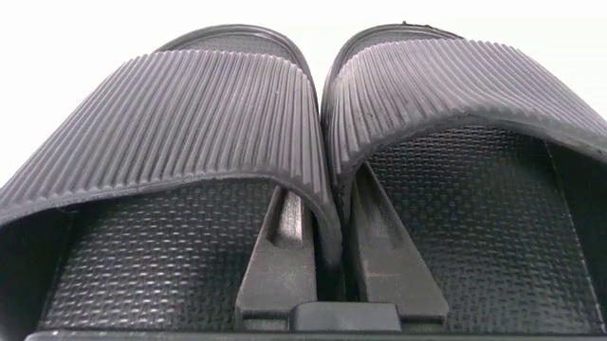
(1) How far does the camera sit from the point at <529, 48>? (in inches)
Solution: Estimated at 9 inches.
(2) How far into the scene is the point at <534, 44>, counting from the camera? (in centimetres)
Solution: Maybe 22 centimetres.
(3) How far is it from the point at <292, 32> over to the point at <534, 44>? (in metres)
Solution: About 0.18 metres.
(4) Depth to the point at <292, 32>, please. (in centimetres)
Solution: The camera is 22 centimetres from the point at <292, 32>.
